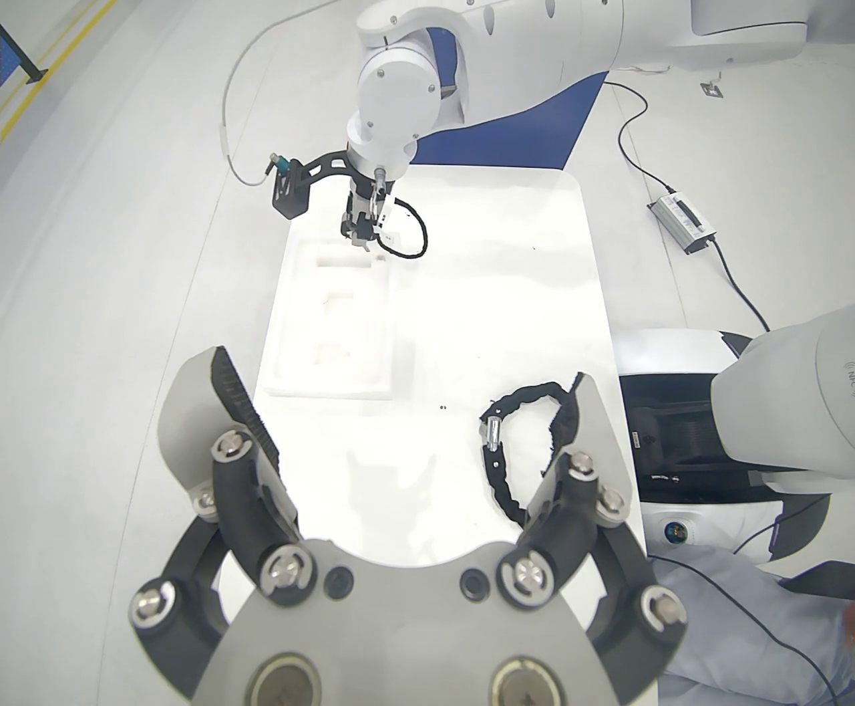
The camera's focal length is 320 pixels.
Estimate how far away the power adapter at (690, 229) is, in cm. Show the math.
Actual size ~ 28.5 cm
Opposite edges: (663, 196), (705, 247)
Size in the image = sqrt((705 - 663)**2 + (247 - 196)**2) = 66 px
Distance from the camera = focal length * actual size / size in the image = 320 * 28.5 / 66 = 138.2 cm
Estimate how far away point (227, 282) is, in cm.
127.2
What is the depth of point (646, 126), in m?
1.62
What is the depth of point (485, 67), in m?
0.27
